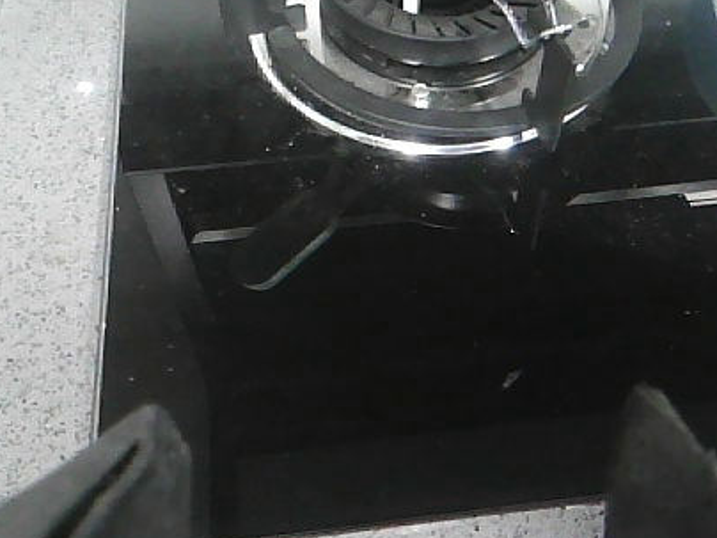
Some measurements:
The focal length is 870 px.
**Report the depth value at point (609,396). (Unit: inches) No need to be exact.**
12 inches.

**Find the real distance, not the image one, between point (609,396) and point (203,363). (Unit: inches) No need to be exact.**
6 inches.

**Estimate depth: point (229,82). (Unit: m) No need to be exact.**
0.40 meters.

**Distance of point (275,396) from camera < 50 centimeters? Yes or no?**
Yes.

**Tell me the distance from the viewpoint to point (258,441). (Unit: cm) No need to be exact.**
30 centimeters.

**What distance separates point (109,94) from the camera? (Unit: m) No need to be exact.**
0.40 meters.

